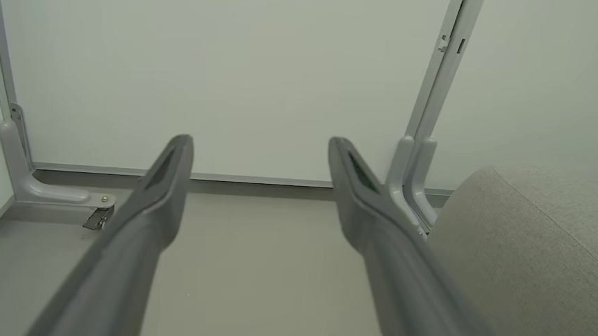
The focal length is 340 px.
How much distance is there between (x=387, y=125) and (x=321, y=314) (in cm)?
47.5

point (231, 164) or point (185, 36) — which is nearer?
point (185, 36)

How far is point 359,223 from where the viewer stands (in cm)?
8.9

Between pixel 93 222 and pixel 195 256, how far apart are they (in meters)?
0.235

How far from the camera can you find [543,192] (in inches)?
22.36

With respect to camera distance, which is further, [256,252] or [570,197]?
[256,252]

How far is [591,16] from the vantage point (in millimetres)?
835

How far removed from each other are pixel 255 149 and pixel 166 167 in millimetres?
775

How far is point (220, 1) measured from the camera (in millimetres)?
648

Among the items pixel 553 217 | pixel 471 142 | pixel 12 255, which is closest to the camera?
pixel 553 217

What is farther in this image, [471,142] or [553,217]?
[471,142]

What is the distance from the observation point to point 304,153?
2.936ft

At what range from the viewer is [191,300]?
0.659m

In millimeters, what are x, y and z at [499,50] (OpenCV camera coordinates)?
(475, -282, 840)

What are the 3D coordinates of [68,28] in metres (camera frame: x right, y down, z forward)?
(-0.477, -0.288, 0.611)

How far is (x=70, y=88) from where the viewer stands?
681 mm

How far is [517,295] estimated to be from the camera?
0.529m

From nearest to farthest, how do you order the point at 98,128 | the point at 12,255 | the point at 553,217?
the point at 553,217, the point at 12,255, the point at 98,128

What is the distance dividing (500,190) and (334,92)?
0.387 metres

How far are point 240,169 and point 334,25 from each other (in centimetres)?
42.2

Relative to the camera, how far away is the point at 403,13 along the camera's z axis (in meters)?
0.745

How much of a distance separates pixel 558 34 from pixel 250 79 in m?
0.742

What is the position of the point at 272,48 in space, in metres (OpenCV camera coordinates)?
(-0.057, -0.265, 0.727)
